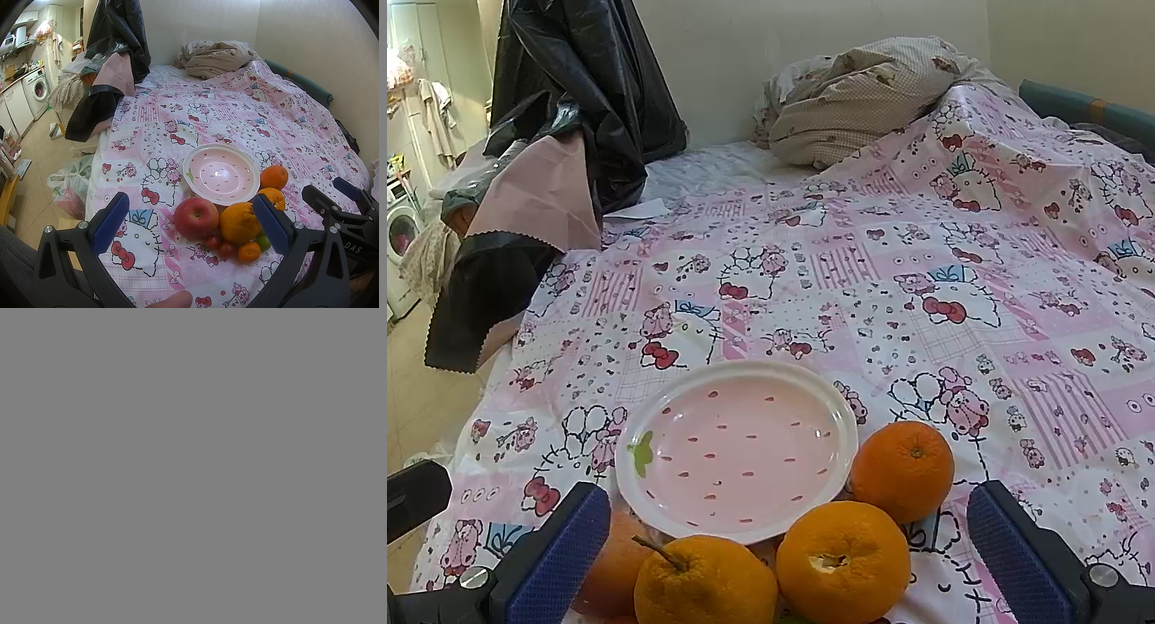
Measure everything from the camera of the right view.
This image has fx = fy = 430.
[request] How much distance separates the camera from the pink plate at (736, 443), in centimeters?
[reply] approximately 36.5 centimeters
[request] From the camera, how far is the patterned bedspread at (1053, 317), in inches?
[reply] approximately 16.7 inches
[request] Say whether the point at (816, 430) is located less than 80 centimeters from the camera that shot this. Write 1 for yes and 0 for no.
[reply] 1
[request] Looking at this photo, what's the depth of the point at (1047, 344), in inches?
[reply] approximately 15.4 inches
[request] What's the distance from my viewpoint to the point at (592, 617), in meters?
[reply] approximately 0.226 meters
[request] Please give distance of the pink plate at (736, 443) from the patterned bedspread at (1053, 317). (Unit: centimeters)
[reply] approximately 37.8 centimeters
